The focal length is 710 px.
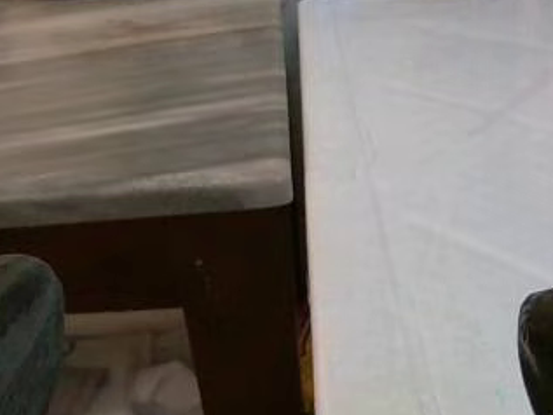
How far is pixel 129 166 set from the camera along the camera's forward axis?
341 millimetres

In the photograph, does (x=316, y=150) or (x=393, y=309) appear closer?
(x=393, y=309)

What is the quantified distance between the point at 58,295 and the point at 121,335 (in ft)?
2.788

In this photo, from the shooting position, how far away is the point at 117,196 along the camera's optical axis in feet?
1.059

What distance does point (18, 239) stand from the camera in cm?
33.7

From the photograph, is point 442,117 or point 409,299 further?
point 442,117

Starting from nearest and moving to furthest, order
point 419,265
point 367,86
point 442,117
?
point 419,265
point 442,117
point 367,86

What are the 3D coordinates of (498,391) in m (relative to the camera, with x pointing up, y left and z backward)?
(-0.051, -0.061, -0.194)

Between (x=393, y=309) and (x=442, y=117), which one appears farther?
(x=442, y=117)

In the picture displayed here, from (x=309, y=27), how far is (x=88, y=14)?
0.663ft

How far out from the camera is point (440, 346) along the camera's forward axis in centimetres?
21.3

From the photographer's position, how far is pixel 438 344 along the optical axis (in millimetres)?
214

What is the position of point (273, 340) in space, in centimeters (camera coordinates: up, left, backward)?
(-7.5, 0.2, -39.2)

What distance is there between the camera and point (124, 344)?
0.901 metres

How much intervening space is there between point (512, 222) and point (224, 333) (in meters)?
0.178

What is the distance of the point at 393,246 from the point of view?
262 millimetres

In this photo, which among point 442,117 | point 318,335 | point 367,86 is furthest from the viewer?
point 367,86

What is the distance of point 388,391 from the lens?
0.198m

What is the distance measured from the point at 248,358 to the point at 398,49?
22.1cm

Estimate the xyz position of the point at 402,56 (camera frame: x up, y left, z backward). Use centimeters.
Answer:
(9.5, -7.9, -45.6)

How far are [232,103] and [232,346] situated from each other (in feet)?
0.446

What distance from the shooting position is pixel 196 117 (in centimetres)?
38.6

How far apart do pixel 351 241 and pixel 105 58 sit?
0.295 metres
